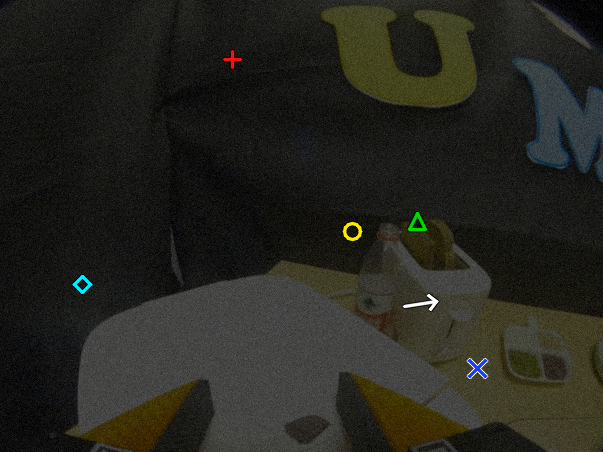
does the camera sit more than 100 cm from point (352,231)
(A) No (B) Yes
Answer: (A)
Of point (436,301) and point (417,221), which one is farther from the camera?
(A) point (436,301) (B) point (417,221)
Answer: (B)
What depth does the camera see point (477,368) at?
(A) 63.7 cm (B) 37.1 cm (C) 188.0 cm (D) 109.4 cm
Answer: (B)
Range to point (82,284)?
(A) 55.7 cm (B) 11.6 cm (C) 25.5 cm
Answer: (A)
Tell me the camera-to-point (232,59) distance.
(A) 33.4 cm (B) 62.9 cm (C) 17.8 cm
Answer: (B)
